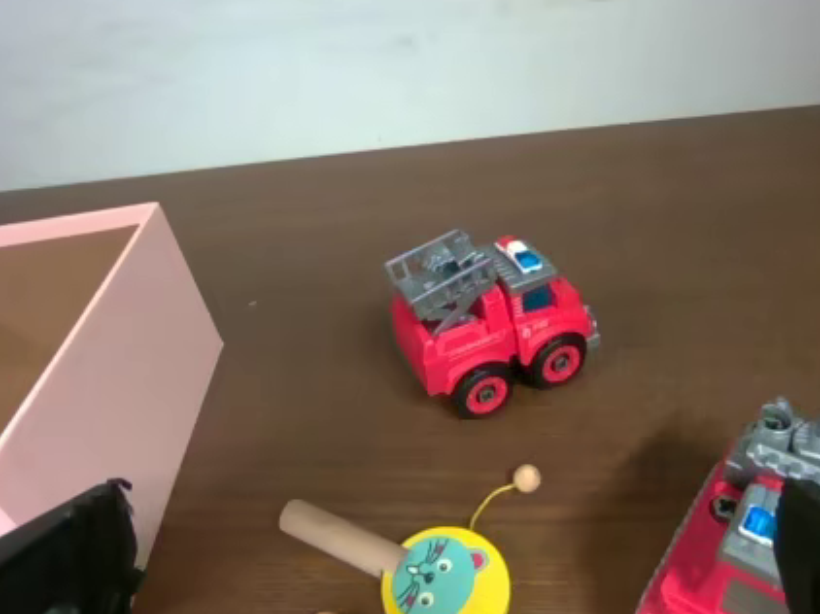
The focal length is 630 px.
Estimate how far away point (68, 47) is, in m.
0.59
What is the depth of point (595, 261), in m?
0.42
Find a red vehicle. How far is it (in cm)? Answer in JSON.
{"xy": [492, 319], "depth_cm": 30.1}
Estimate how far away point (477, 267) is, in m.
0.29
